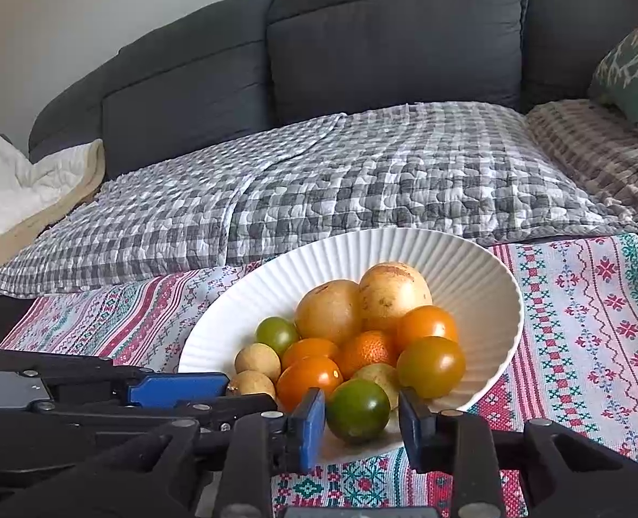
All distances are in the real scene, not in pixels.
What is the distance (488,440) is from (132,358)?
1.084ft

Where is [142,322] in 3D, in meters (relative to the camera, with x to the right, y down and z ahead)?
(-0.183, 0.061, 0.385)

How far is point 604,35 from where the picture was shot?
1.811 ft

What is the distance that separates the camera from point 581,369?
18.9cm

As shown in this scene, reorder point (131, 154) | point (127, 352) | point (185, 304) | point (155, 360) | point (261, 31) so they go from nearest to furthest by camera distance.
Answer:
point (155, 360) → point (127, 352) → point (185, 304) → point (261, 31) → point (131, 154)

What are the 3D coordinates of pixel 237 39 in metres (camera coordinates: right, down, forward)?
(-0.219, -0.565, 0.915)

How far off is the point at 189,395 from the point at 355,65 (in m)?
0.769

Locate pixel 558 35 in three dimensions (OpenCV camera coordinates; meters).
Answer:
(0.449, -0.458, 0.603)

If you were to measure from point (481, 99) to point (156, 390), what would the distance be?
76.0cm

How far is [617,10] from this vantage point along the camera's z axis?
52.6 centimetres

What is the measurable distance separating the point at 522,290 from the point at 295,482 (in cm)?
19.8

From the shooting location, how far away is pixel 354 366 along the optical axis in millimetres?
199

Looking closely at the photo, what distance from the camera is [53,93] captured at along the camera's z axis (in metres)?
1.318

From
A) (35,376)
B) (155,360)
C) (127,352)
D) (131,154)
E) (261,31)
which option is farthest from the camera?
(131,154)

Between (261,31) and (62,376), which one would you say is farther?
(261,31)

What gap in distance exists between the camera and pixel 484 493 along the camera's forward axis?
0.056 metres

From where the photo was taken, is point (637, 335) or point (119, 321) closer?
point (637, 335)

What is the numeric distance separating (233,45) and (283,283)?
33.49 inches

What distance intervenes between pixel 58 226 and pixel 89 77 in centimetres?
72.7

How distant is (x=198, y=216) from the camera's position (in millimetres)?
446

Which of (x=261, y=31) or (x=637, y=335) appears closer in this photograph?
(x=637, y=335)

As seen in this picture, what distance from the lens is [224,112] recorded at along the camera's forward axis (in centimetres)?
93.5

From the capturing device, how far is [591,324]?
0.702 ft
